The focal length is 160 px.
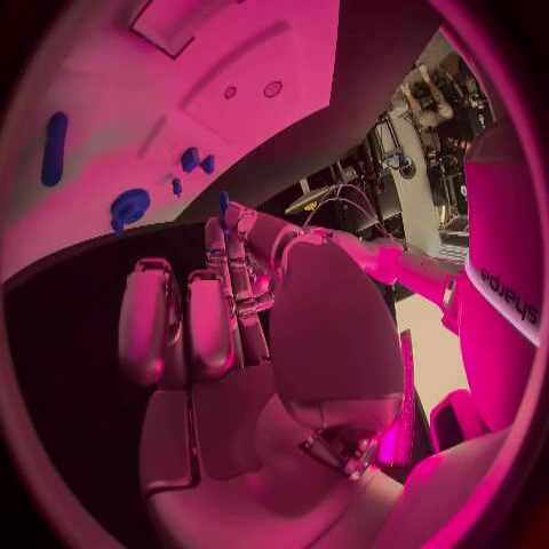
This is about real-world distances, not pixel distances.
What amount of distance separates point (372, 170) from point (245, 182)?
1.602 ft

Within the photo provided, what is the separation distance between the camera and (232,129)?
0.543ft

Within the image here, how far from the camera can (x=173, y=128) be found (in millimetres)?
112

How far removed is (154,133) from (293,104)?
0.180m

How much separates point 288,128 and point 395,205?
61.51 inches

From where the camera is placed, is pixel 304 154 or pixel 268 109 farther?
pixel 304 154

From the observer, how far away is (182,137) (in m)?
0.130

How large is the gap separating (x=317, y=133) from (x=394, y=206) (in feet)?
4.789

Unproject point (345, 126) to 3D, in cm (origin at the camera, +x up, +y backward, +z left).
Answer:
(28.6, -27.8, -18.2)

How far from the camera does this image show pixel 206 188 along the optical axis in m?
0.288

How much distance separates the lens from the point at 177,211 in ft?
0.974

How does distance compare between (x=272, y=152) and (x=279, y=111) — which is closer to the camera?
(x=279, y=111)

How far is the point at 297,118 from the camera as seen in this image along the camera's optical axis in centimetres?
20.2

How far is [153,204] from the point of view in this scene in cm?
20.9

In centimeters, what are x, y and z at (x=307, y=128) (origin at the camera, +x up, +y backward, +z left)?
(22.8, -24.4, -7.1)

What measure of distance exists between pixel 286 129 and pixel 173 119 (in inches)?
7.54

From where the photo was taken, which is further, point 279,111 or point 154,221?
point 154,221

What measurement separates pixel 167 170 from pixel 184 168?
35 mm

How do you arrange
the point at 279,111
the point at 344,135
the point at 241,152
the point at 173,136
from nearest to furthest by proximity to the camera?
the point at 173,136 < the point at 279,111 < the point at 241,152 < the point at 344,135

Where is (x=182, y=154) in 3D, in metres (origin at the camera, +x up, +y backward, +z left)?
(0.122, -0.154, 0.113)

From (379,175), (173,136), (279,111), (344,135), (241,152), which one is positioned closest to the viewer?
(173,136)

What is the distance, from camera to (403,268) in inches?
14.59

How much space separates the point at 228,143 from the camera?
18.9 cm
